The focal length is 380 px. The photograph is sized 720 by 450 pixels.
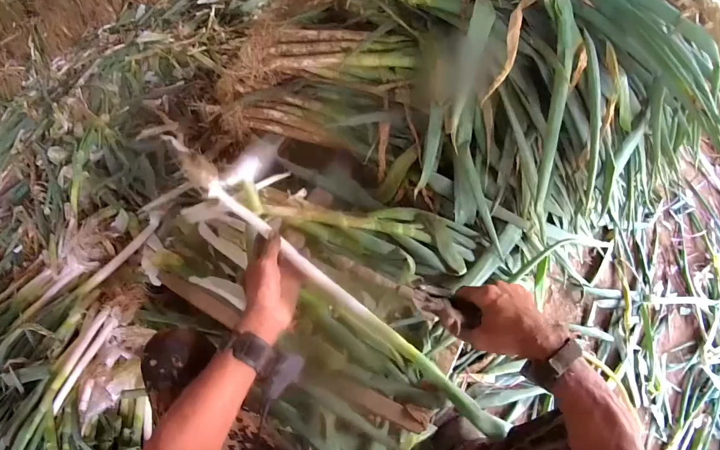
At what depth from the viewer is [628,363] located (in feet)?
2.731

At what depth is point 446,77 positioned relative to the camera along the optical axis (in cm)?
57.9

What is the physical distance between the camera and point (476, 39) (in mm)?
471

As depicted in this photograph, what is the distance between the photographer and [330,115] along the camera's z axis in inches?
28.77

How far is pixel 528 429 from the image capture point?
1.484 ft

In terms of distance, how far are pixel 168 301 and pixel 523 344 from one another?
2.866 ft

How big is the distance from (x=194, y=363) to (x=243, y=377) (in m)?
0.077

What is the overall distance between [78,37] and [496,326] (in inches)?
97.24

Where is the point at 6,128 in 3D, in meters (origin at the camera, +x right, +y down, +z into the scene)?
(-1.798, -0.548, 1.271)

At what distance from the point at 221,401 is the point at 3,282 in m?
1.264

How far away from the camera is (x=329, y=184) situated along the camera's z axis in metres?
0.747

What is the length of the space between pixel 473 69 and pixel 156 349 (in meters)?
0.578

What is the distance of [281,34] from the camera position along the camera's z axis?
0.686m

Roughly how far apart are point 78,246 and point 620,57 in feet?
4.437

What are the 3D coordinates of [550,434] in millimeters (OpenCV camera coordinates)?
(246, 255, 378)

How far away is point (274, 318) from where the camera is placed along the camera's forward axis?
1.492 feet

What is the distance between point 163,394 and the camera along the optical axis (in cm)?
39.6

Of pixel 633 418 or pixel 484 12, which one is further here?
pixel 484 12

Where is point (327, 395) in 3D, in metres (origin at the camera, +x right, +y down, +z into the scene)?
(-0.047, 0.269, 0.556)
